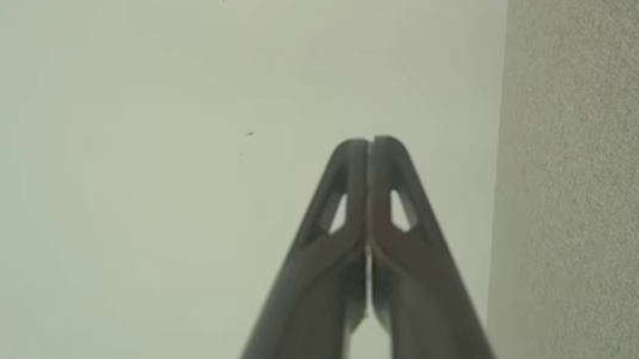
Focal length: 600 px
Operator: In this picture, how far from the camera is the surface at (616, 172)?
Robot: Around 251 millimetres
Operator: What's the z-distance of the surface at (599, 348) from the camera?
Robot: Around 283 millimetres
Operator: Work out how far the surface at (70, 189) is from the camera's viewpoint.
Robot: Around 518 millimetres
